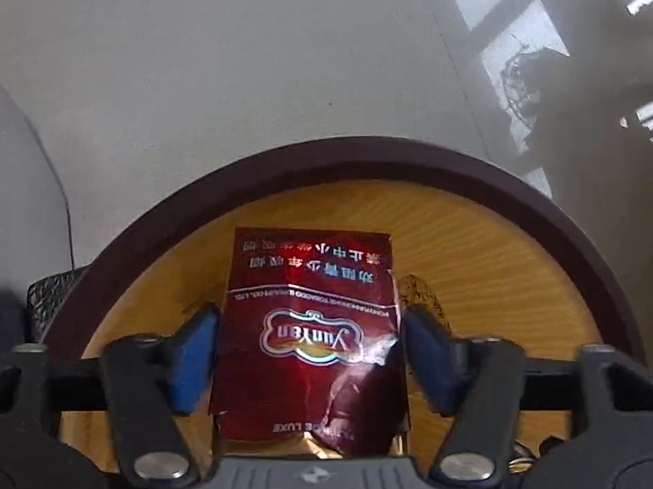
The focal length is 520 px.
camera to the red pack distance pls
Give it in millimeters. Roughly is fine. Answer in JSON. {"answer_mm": 118}
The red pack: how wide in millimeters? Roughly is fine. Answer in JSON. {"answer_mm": 43}
